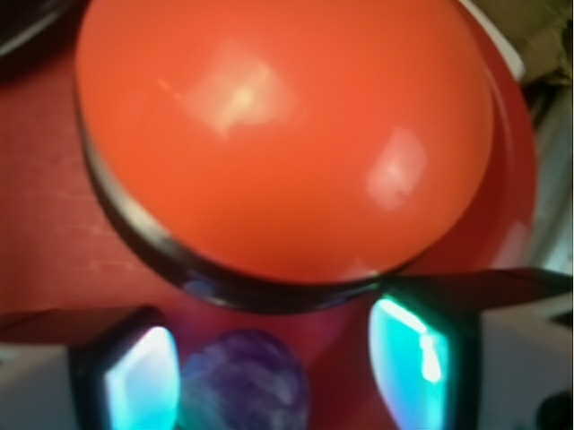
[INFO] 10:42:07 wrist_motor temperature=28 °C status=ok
Operator: Does the gap between the lens and pixel [248, 177] exceed 9 cm?
Robot: No
Operator: Find the distance between the orange-looking dome button at [279, 135] and the small purple ball at [245, 381]. (in centimeters)
Robot: ~4.4 cm
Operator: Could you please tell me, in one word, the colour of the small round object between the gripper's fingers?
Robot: Purple
Operator: The orange-looking dome button at [279, 135] nearer to the lens than pixel [531, 21]?
Robot: Yes
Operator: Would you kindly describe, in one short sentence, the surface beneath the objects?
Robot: The objects are on a smooth, reddish surface.
Operator: How far is the small purple ball at [245, 381] from me, looking through this camera? (in centimeters)
Robot: ~5.4 cm
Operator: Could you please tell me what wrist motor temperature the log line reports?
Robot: 28 °C
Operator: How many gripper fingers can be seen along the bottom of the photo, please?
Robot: Two fingers
